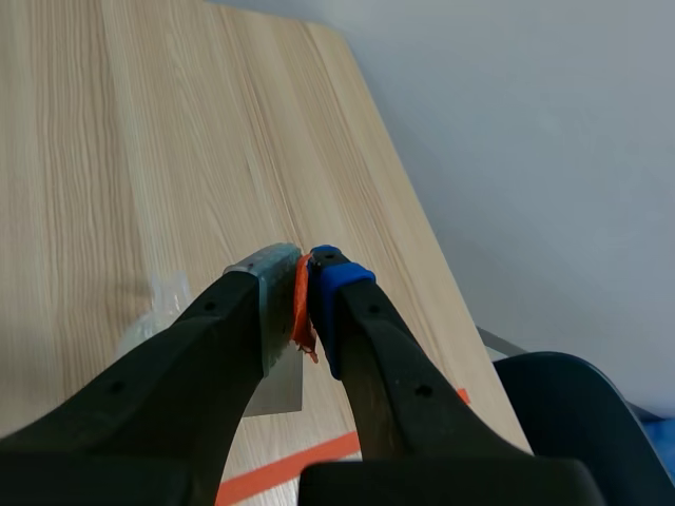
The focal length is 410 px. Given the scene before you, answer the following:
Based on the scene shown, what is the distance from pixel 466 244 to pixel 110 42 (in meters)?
0.908

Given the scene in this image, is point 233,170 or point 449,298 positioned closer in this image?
point 233,170

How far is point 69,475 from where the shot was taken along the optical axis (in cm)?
4.2

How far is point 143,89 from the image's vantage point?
0.517 metres

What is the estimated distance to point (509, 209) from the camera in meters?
0.988

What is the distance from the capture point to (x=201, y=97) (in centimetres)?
55.1

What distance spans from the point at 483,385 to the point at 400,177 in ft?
1.070

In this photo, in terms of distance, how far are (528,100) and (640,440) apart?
0.583 meters

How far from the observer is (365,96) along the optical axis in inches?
27.83

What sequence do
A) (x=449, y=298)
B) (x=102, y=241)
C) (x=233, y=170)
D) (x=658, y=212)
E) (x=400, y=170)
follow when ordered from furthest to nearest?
(x=658, y=212) → (x=400, y=170) → (x=449, y=298) → (x=233, y=170) → (x=102, y=241)

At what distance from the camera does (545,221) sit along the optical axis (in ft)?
3.247

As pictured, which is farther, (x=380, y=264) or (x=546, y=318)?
(x=546, y=318)

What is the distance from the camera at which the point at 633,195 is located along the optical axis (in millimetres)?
870

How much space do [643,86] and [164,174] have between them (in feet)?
2.563

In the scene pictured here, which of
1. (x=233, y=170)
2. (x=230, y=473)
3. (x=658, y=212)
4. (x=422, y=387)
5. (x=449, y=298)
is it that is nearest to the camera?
(x=422, y=387)

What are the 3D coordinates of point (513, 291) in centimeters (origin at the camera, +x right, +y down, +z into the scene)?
(50.9, 12.4, 123.9)

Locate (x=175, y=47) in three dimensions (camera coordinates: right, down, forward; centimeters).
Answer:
(-23.6, -28.4, 57.1)

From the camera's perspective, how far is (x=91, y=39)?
51.7cm

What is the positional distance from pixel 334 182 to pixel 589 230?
0.716 m

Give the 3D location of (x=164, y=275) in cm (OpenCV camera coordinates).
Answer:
(-18.4, 2.6, 42.1)

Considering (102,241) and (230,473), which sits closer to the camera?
(230,473)

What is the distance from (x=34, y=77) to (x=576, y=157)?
0.906m

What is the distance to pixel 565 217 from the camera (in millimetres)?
965
